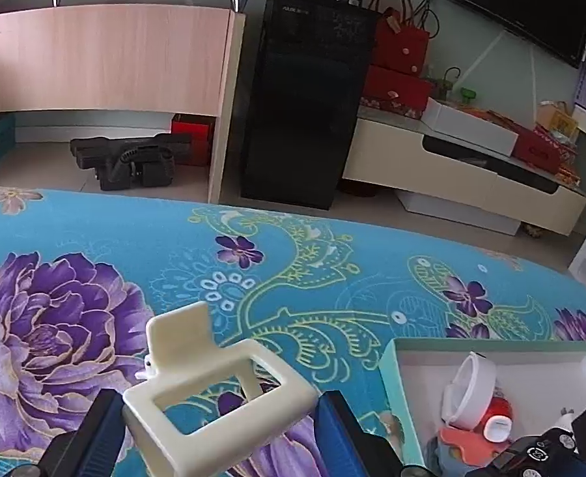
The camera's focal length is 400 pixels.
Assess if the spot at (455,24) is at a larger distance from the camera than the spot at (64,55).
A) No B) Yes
B) Yes
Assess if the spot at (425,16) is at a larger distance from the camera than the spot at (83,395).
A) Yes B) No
A) Yes
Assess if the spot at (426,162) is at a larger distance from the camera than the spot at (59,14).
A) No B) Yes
B) Yes
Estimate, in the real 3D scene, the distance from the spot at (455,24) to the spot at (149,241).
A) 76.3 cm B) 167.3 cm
B) 167.3 cm
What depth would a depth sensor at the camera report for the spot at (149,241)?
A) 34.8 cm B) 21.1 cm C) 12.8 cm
A) 34.8 cm
